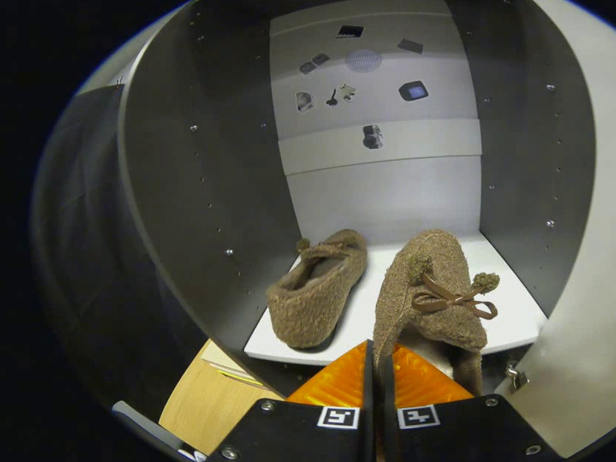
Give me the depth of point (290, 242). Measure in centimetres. 42.8 cm.
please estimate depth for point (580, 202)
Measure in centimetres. 9.1 cm.
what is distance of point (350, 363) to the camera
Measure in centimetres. 10.6 cm.
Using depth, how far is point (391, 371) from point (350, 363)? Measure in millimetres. 23 mm.
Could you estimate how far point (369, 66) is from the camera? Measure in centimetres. 30.6 cm.
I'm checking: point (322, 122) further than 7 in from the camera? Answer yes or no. Yes.
